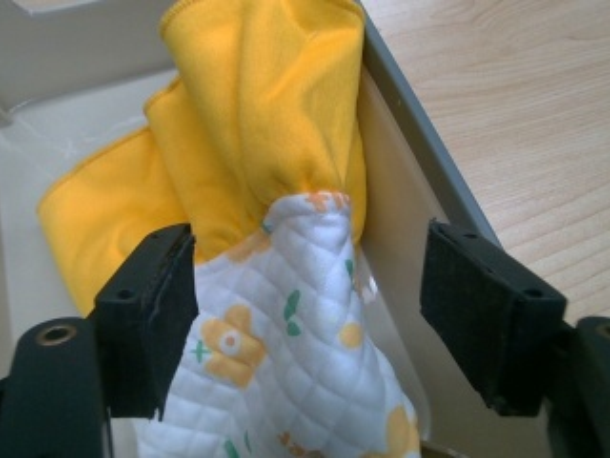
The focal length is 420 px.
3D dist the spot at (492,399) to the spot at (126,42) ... 23.9cm
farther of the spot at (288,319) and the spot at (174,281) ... The spot at (288,319)
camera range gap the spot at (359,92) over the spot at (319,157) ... 4.5cm
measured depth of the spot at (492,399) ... 8.0cm
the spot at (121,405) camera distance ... 7.0cm
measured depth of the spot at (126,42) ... 22.3cm
